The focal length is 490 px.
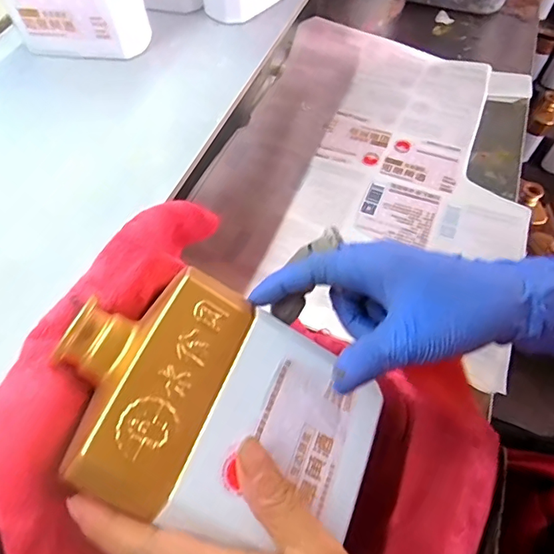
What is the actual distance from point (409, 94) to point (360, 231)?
200mm

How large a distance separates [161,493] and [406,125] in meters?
0.431

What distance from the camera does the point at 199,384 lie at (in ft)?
0.791

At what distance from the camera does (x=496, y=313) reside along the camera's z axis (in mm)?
254

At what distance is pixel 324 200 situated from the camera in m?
0.471

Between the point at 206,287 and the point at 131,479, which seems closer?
the point at 131,479

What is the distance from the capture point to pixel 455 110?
0.519 m

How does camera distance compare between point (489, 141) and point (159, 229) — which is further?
point (489, 141)

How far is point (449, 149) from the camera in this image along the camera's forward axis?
49.6cm

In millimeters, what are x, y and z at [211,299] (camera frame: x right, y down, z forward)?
(-34, 10, 255)

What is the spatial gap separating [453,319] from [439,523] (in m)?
0.120

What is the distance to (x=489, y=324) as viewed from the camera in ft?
0.834

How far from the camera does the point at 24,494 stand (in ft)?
0.754

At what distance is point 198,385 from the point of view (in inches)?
9.49

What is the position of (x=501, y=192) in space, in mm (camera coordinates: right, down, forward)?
(215, -82, 464)

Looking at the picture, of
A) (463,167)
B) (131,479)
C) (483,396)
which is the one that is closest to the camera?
(131,479)

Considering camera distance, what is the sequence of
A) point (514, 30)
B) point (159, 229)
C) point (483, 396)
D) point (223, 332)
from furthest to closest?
point (514, 30) > point (483, 396) > point (159, 229) > point (223, 332)

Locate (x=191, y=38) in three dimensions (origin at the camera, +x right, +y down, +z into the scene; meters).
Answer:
(-0.081, -0.225, 0.436)

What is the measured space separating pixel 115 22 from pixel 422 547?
417mm

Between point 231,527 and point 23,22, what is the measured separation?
0.404 meters

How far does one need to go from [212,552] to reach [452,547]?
13.8 centimetres

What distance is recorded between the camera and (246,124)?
522 millimetres

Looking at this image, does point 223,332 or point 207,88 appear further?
point 207,88
